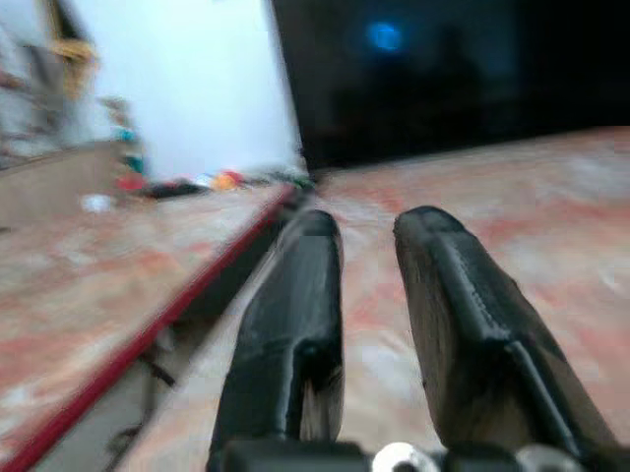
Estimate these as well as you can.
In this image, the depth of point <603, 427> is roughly 6.0 cm.
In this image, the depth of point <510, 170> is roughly 82.0 cm.
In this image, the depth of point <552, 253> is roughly 41.8 cm.
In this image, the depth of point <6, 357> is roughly 41.2 cm.
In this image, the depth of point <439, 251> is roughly 7.2 cm.
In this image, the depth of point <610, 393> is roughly 24.2 cm.
